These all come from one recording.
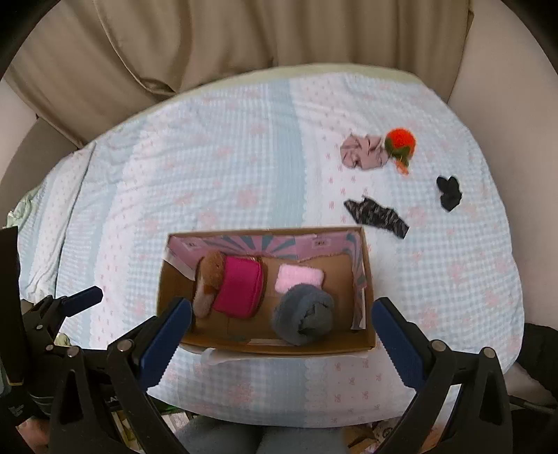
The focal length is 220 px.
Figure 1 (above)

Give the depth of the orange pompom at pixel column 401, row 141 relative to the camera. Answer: 377 mm
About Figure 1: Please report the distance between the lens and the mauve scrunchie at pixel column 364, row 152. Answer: 399 mm
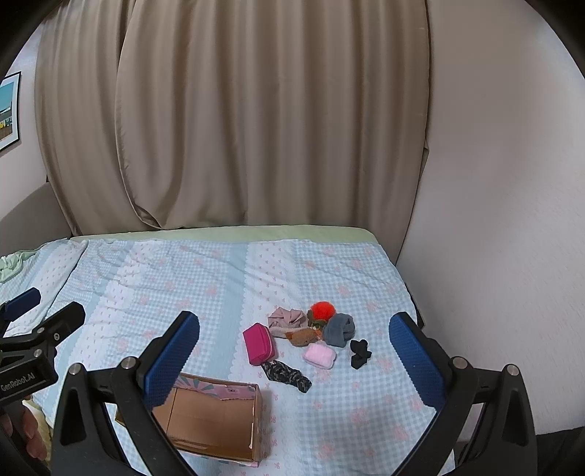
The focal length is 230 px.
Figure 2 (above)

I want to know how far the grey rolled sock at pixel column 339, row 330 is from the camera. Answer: 526 mm
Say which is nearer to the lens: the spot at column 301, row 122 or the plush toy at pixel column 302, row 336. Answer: the plush toy at pixel column 302, row 336
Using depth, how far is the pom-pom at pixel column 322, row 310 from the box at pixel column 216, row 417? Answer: 391 mm
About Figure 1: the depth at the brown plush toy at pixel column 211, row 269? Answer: 349 mm
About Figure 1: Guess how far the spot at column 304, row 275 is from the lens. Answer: 339 mm
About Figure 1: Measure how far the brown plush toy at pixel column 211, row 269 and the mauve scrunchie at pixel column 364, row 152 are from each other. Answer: 378 mm
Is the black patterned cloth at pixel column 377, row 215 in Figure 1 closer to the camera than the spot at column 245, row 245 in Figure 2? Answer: yes
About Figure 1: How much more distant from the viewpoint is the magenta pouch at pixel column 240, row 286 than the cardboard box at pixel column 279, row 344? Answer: 72 mm
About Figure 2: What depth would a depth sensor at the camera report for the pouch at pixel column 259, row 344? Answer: 513 mm
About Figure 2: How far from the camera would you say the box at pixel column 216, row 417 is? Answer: 375 mm
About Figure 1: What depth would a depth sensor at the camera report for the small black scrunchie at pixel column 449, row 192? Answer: 339 mm
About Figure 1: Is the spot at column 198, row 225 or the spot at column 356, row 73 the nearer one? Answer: the spot at column 198, row 225
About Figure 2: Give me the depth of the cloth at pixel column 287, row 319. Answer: 579 mm
